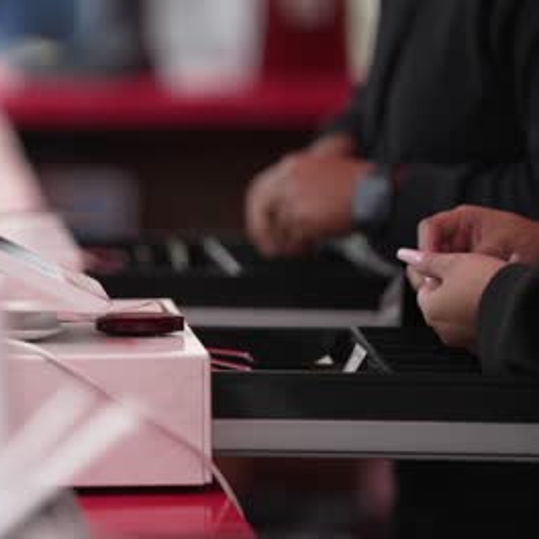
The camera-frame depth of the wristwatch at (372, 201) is 2.22 m.
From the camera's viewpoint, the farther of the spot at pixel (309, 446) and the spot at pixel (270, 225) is the spot at pixel (270, 225).
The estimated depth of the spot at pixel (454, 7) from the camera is 2.13 m.
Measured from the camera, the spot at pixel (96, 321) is 1.83 m away.
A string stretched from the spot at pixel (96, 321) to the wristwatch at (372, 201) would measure 0.45 m.
